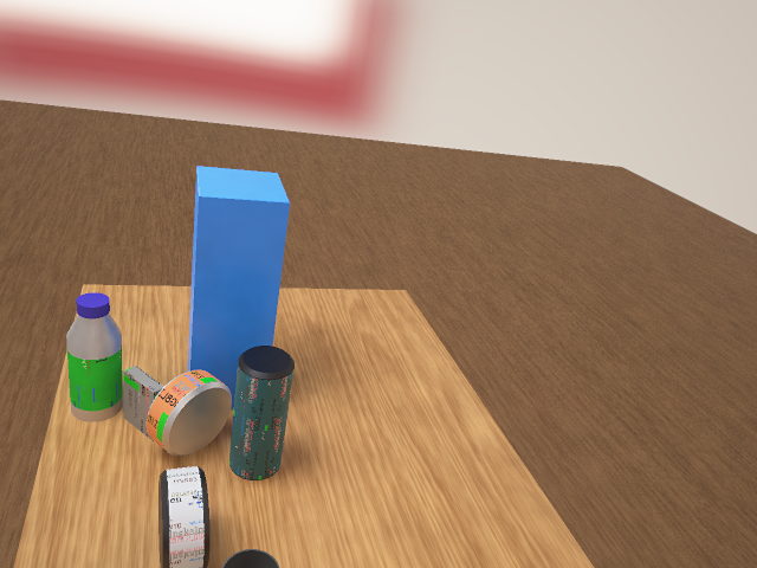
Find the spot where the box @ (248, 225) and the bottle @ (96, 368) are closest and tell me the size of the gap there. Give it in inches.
2.7 inches
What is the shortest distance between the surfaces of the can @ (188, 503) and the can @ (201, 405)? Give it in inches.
2.3 inches
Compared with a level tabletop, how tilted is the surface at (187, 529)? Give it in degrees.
50 deg
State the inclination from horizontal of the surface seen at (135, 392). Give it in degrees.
90 deg
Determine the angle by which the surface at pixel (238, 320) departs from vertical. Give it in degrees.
0 deg
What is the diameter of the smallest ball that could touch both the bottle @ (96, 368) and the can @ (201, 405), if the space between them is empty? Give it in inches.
2.7 inches
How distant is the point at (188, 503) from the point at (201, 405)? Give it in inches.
5.6 inches
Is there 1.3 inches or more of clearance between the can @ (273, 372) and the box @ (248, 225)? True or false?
True
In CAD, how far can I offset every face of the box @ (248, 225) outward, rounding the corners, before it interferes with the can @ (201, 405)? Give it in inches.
0.6 inches
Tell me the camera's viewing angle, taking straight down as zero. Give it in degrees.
64 deg
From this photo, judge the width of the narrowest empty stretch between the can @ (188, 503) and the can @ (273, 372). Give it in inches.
2.3 inches
